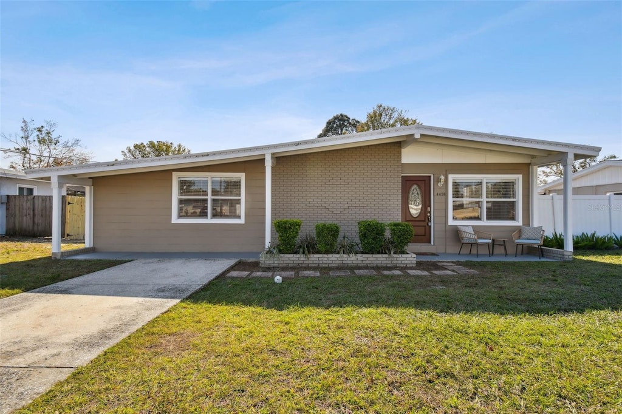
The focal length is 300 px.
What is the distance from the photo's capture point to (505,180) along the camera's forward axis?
8.86 metres

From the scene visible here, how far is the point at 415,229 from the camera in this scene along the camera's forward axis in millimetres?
8945

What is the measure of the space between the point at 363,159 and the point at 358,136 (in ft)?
4.35

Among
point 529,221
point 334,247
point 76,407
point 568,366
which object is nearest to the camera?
point 76,407

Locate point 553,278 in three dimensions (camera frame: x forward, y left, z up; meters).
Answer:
(5.51, -4.53, -1.34)

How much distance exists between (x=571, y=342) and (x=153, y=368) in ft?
12.7

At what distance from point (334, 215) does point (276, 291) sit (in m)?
4.30

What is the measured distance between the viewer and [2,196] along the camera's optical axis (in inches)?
522

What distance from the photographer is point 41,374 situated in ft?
7.75

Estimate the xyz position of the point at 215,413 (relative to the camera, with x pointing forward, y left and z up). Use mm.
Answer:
(1906, 614, -1335)

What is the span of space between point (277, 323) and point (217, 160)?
5.68 meters

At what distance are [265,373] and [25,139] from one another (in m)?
30.1

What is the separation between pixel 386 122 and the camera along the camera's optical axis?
86.7 ft

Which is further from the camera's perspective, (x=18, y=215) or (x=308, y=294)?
(x=18, y=215)

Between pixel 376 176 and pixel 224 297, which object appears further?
pixel 376 176

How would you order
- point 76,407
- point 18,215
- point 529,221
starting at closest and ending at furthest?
point 76,407, point 529,221, point 18,215

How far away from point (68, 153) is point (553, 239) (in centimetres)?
3177

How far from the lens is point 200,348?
2.77 meters

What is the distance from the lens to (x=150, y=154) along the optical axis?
1250 inches

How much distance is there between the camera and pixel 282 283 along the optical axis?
204 inches

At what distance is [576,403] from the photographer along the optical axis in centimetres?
202

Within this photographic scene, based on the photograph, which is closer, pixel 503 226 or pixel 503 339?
pixel 503 339

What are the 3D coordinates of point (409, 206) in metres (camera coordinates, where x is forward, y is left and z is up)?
(8.95, -2.99, 0.01)
